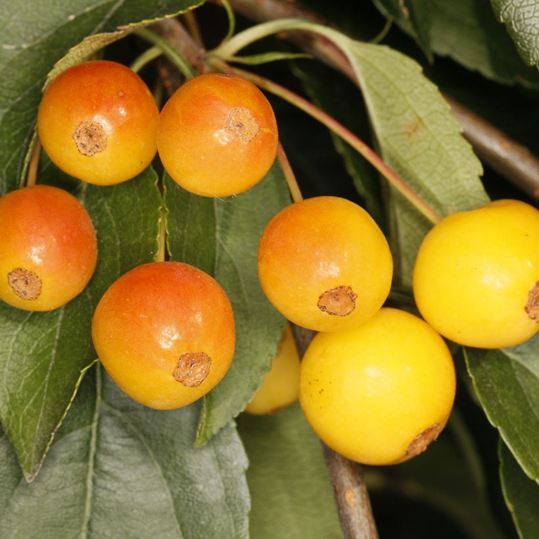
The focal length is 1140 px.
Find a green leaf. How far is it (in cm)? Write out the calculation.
Location: (234, 278)
Edge pixels: (225, 199), (240, 410)
Size in pixels = sqrt((240 - 225)^2 + (410 - 199)^2) = 212 px
Real size: about 2.0 cm
Distance from the camera = focal length * real size / size in pixels = 1140 * 2.0 / 212 = 10.8 cm
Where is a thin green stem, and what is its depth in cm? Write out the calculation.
Location: (338, 132)
Edge pixels: (211, 61), (440, 217)
Size in pixels = sqrt((440 - 211)^2 + (217 - 61)^2) = 277 px
Real size: about 2.7 cm
Distance from the camera = focal length * real size / size in pixels = 1140 * 2.7 / 277 = 11.1 cm
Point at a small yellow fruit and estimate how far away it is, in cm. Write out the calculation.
Location: (378, 387)
Edge pixels: (307, 420), (449, 354)
Size in pixels = sqrt((449 - 307)^2 + (420 - 354)^2) = 157 px
Real size: about 1.4 cm
Distance from the camera = focal length * real size / size in pixels = 1140 * 1.4 / 157 = 10.2 cm
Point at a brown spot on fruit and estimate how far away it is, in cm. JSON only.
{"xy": [338, 301], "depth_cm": 9.6}
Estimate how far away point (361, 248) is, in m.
0.096
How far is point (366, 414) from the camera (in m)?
0.102
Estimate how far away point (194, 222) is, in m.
0.107
